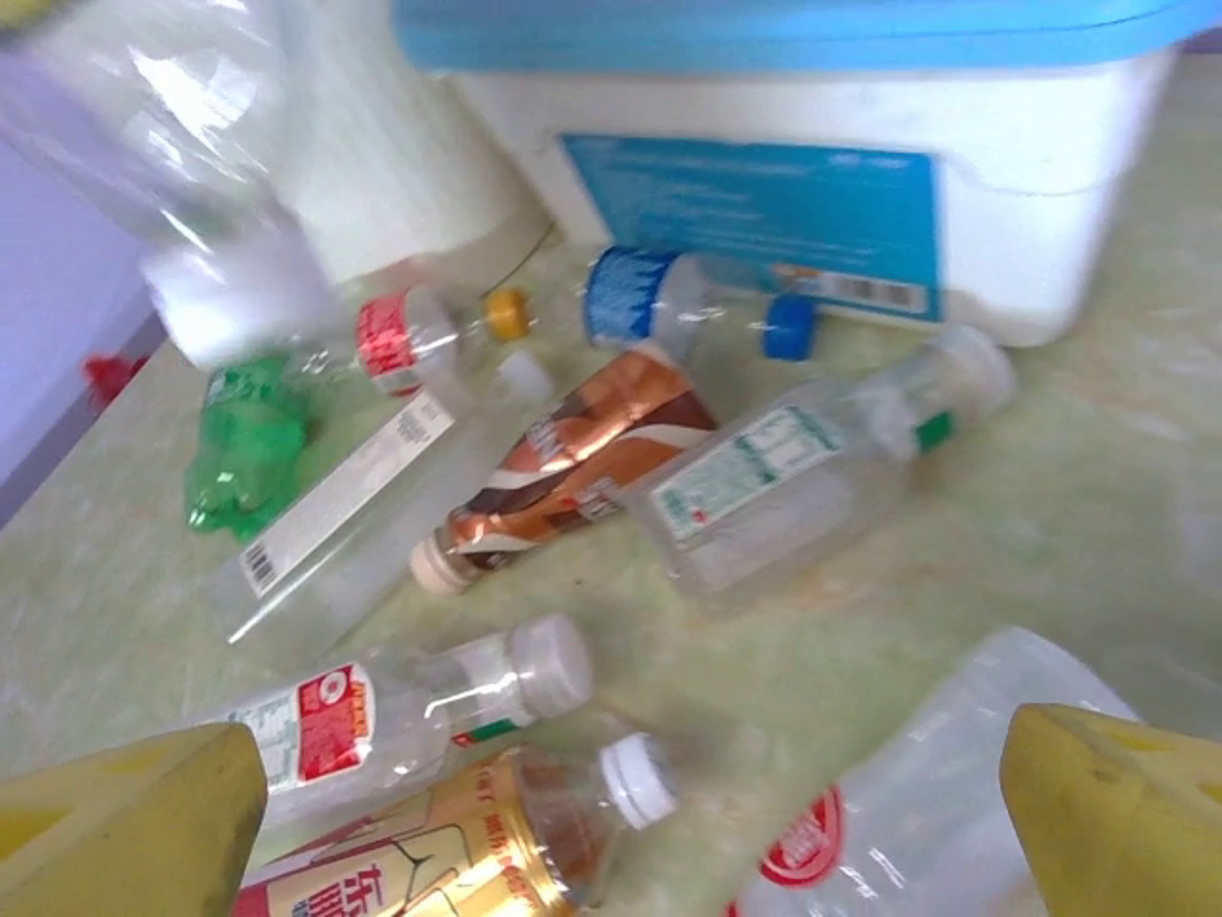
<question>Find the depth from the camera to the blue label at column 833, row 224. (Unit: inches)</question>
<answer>13</answer>
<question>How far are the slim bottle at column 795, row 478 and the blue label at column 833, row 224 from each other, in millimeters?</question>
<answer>118</answer>
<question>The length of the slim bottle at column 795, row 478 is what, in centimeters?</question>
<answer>16</answer>
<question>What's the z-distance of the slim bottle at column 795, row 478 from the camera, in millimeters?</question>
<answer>283</answer>
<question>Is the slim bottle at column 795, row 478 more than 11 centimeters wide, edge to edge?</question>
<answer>No</answer>
